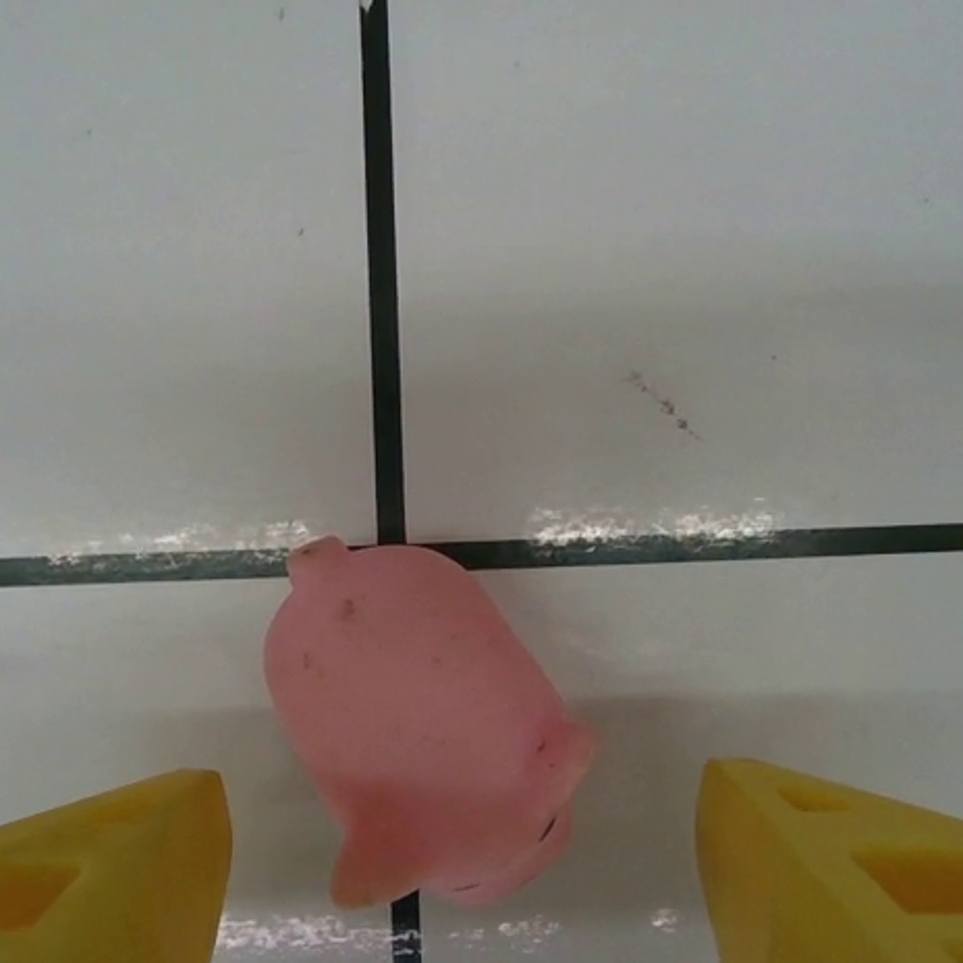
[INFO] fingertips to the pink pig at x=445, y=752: 0.009 metres
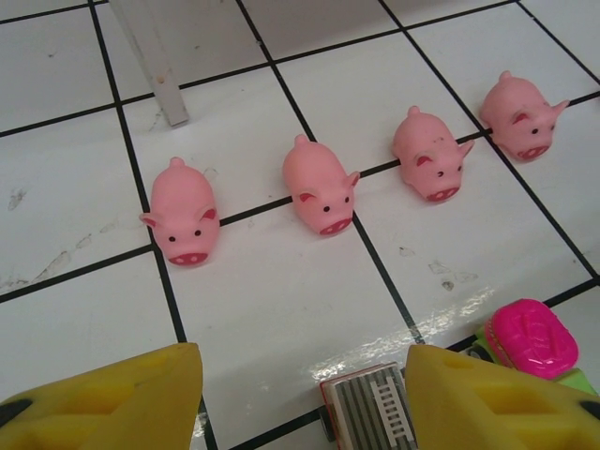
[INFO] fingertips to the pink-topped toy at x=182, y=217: 0.096 metres
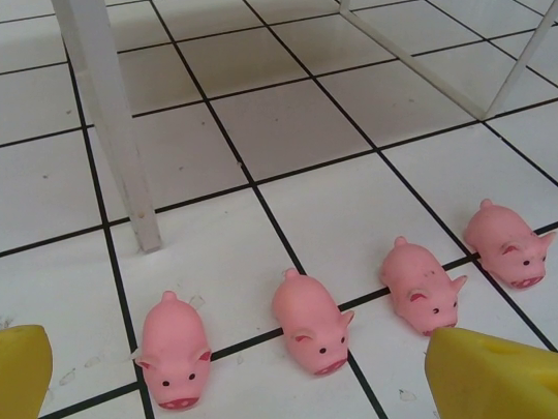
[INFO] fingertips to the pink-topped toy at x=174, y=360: 0.095 metres
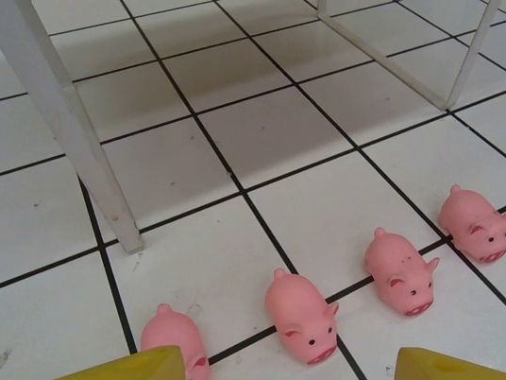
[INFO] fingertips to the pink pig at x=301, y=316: 0.092 metres
